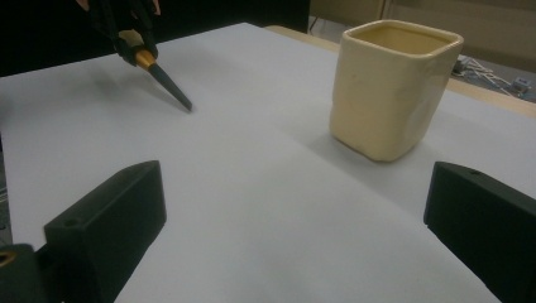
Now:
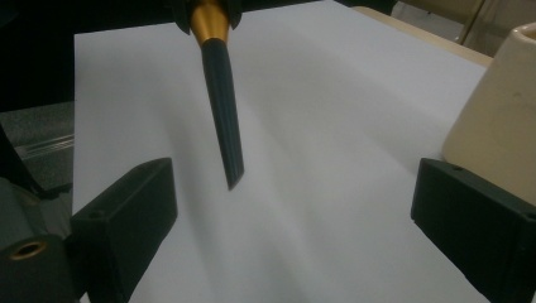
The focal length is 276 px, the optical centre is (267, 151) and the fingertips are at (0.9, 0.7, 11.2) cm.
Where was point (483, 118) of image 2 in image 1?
[343, 96]
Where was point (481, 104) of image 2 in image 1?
[339, 87]
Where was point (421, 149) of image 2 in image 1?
[317, 130]
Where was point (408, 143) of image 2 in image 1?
[307, 127]
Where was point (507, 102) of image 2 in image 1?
[351, 82]
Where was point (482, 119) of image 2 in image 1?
[343, 97]
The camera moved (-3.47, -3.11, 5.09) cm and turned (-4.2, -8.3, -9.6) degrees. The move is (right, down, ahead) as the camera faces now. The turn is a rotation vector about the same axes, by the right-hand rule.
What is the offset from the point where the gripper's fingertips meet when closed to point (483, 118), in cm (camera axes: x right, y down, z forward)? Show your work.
Same point in image 1: (343, 96)
Lens distortion: small
Without the rotation = (343, 96) rotated by (4.2, 8.3, 9.6) degrees = (400, 89)
Disparity in x = 400 − 483 = -83 px
Pixels from centre = 400 − 267 = 133 px
Depth = (focal length × move right − pixels from centre × move ahead) / disparity = (276 × (-3.47) − 133 × 5.09) / (-83) = (-957.72 − 676.97) / (-83) = -1634.69 / (-83) = 19.7 cm
Right of the camera ≈ 15.6 cm
Down from the camera ≈ -2.4 cm
From the fingertips = (right, down, depth) − fingertips = (15.6, -2.4, 19.7) − (0.9, 0.7, 11.2) = (14.7, -3.1, 8.5) cm
Would closing now pinch that exact spot? no
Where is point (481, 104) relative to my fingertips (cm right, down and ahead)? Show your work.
Same point in image 1: (339, 87)
Lens distortion: small
Without the rotation = (339, 87) rotated by (4.2, 8.3, 9.6) degrees = (398, 79)
Disparity in x = 398 − 481 = -83 px
Pixels from centre = 398 − 267 = 131 px
Depth = (focal length × move right − pixels from centre × move ahead) / disparity = (276 × (-3.47) − 131 × 5.09) / (-83) = (-957.72 − 666.79) / (-83) = -1624.51 / (-83) = 19.6 cm
Right of the camera = (x − centre x) × depth / focal length = (481 − 267) × 19.6 / 276 = 15.2 cm
Down from the camera = (y − centre y) × depth / focal length = (104 − 151) × 19.6 / 276 = -3.3 cm
From the fingertips = (right, down, depth) − fingertips = (15.2, -3.3, 19.6) − (0.9, 0.7, 11.2) = (14.3, -4.0, 8.4) cm
Would closing now pinch that exact spot? no
